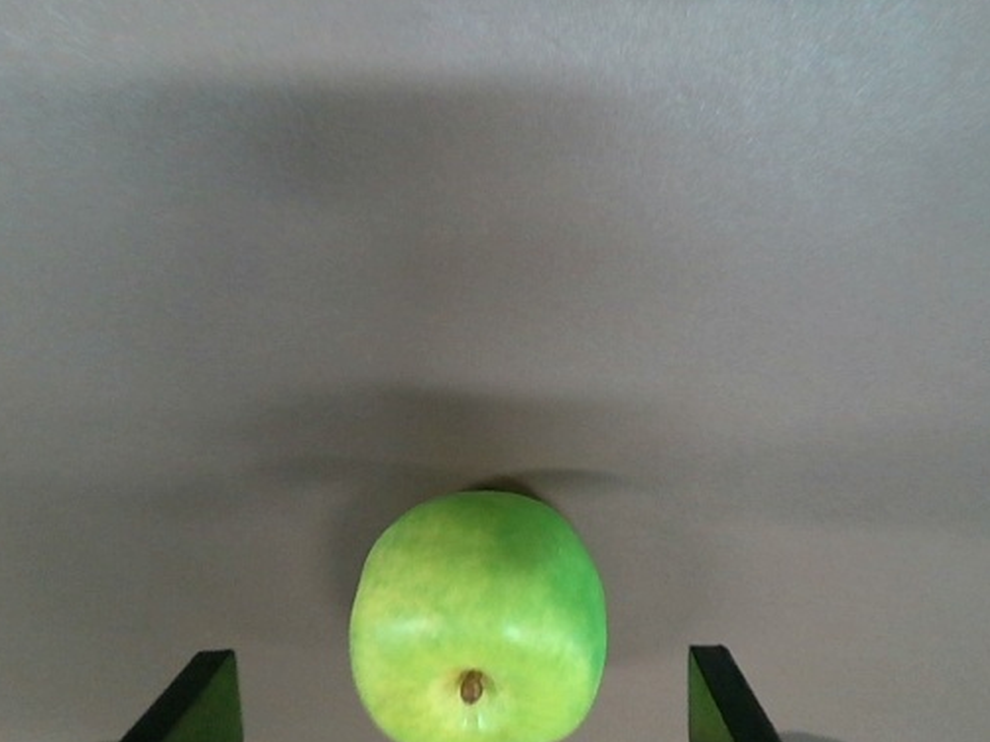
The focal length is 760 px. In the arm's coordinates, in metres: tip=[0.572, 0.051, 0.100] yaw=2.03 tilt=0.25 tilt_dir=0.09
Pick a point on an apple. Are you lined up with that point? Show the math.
Apple: pixel (477, 628)
Spot straight below the gripper: (495, 509)
Error right in the picture ~ -0.002 m
Error up in the picture ~ -0.020 m
Picture right, in the arm's axes = (cos(yaw), sin(yaw)) = (cos(2.03), sin(2.03)) = (-0.443, 0.896)
Picture up, in the arm's axes = (-sin(yaw), cos(yaw)) = (-0.896, -0.443)
Move = error right * picture right + error up * picture up = -0.002 * (-0.443, 0.896) + (-0.020) * (-0.896, -0.443) = (0.019, 0.007) m
Goal = tip + move = (0.572, 0.051) + (0.019, 0.007) = (0.591, 0.058) m
Distance to move = sqrt(0.019**2 + 0.007**2) = 0.02025 m
Lined up (within 0.02 m)? 0.02025 >= 0.02, so no
